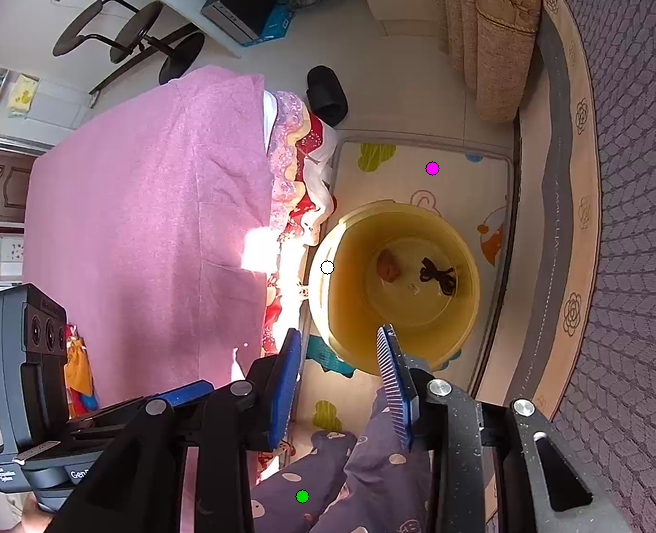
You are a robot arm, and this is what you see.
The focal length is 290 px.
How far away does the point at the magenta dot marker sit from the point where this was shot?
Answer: 66.1cm
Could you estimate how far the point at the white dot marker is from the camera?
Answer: 50.6cm
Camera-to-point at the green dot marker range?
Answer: 50.2cm
